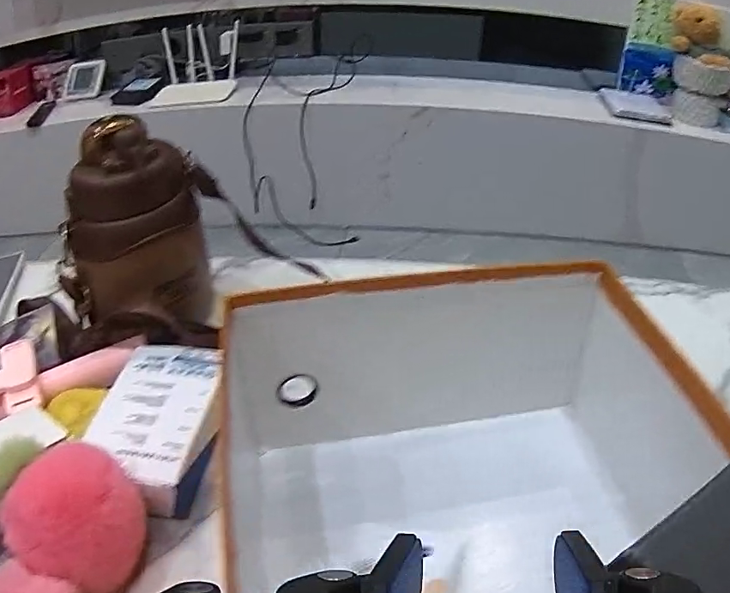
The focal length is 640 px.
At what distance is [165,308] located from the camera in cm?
45.8

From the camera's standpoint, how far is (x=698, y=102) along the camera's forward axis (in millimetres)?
1328

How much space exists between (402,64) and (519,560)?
1.421 m

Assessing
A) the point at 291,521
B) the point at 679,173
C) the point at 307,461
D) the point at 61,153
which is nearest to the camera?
the point at 291,521

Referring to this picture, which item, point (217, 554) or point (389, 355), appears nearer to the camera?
point (217, 554)

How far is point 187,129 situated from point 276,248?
0.352m

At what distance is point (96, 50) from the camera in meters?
1.579

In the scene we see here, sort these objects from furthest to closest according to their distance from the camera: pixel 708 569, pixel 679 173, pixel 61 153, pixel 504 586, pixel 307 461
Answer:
1. pixel 61 153
2. pixel 679 173
3. pixel 307 461
4. pixel 504 586
5. pixel 708 569

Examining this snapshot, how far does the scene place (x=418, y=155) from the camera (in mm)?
1396

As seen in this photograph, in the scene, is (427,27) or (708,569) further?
(427,27)

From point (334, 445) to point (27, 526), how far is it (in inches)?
7.54

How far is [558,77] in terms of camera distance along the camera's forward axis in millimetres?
1513

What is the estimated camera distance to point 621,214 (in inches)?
55.32

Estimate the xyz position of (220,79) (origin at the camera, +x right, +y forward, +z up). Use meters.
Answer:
(-0.370, 1.504, 0.539)

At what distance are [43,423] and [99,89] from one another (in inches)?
57.75

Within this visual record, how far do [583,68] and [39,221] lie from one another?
1.462m

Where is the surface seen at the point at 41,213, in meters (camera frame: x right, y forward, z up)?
(-0.866, 1.544, 0.245)

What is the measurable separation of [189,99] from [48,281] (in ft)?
3.085

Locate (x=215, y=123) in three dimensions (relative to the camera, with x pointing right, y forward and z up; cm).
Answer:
(-34.5, 139.2, 39.4)

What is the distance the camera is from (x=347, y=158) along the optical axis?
1412mm

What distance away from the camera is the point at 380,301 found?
0.340 metres

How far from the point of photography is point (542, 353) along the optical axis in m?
0.378

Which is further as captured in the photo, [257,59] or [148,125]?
[257,59]
